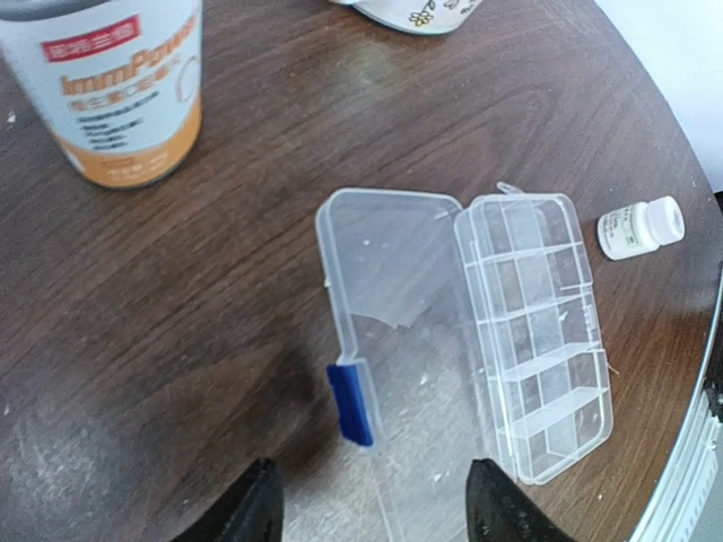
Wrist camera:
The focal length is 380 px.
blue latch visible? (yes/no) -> yes
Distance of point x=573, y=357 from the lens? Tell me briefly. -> Point x=573, y=357 sits 6.6 inches from the camera.
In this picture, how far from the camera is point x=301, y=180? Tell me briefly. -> The camera is separated from point x=301, y=180 by 5.5 inches.
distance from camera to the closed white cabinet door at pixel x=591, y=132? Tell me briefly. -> I don't see the closed white cabinet door anywhere in the frame.
